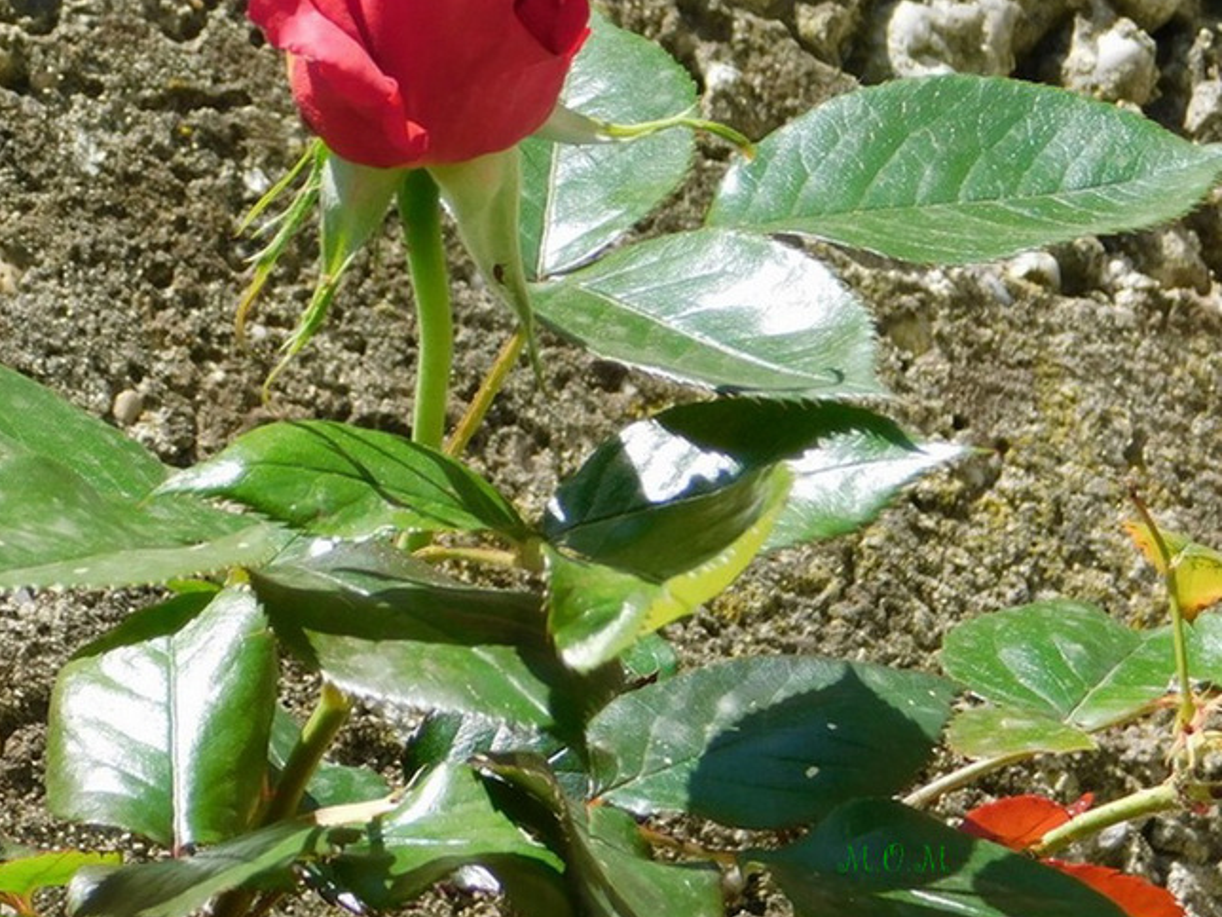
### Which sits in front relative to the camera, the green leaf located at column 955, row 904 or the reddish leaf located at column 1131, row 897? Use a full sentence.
In the depth comparison of the green leaf located at column 955, row 904 and the reddish leaf located at column 1131, row 897, the closer one is the green leaf.

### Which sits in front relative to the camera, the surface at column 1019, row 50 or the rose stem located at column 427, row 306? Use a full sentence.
In the depth comparison of the surface at column 1019, row 50 and the rose stem located at column 427, row 306, the closer one is the rose stem located at column 427, row 306.

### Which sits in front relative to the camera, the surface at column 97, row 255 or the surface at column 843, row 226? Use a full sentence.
In the depth comparison of the surface at column 97, row 255 and the surface at column 843, row 226, the closer one is the surface at column 843, row 226.

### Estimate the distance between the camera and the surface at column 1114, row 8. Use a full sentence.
The surface at column 1114, row 8 is at a depth of 73.3 cm.

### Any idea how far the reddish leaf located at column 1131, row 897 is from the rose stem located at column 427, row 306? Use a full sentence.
A straight line from the reddish leaf located at column 1131, row 897 to the rose stem located at column 427, row 306 would be 18.2 cm long.

